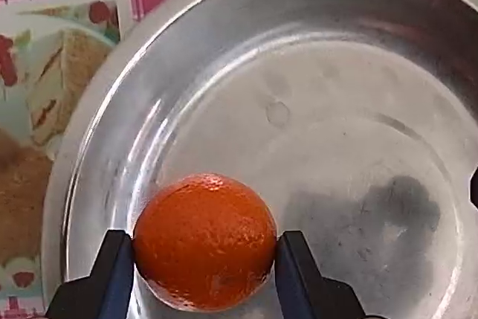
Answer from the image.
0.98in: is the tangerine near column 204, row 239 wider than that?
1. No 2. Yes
2
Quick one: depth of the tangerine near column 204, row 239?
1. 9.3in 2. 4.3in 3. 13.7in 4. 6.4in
2
